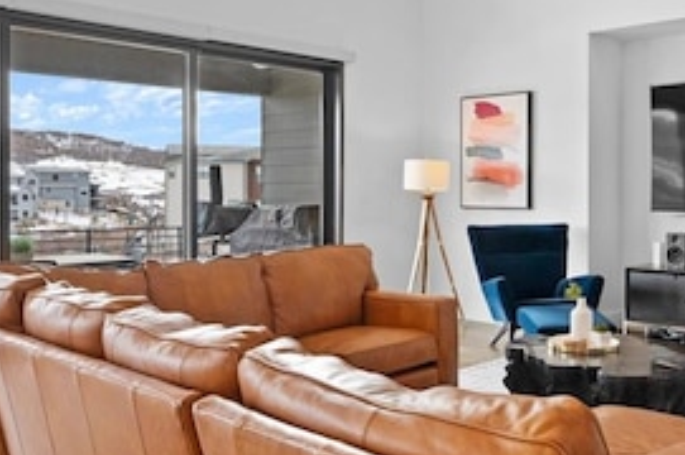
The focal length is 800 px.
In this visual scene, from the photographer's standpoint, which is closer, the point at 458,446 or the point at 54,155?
the point at 458,446

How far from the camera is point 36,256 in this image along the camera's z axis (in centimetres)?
550

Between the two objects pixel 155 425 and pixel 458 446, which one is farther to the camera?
pixel 155 425

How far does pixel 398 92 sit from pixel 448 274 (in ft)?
5.80

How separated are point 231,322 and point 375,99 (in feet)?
11.7

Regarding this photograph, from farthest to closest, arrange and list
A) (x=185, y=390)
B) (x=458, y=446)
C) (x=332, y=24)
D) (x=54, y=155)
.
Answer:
(x=332, y=24)
(x=54, y=155)
(x=185, y=390)
(x=458, y=446)

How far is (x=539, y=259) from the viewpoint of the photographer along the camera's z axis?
587 cm

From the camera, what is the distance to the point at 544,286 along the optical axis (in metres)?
5.84

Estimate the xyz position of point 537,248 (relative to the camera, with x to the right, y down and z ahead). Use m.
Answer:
(1.50, 0.16, 5.95)

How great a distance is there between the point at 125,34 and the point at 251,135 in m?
1.27

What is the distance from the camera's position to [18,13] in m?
5.32

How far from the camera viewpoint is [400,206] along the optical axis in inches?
291

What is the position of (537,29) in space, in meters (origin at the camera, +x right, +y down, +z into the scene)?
(1.64, -1.67, 6.48)

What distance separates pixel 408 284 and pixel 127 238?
2.56 meters

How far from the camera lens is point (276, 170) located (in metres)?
6.76

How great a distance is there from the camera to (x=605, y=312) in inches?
254

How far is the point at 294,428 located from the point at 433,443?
294 mm

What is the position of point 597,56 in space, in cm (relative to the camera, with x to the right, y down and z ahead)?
(207, -138, 617)

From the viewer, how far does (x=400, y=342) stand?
4077 millimetres

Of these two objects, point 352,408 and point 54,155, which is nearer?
point 352,408

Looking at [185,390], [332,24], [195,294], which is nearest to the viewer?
[185,390]

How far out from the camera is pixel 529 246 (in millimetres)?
5945

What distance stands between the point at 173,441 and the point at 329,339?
2441 millimetres
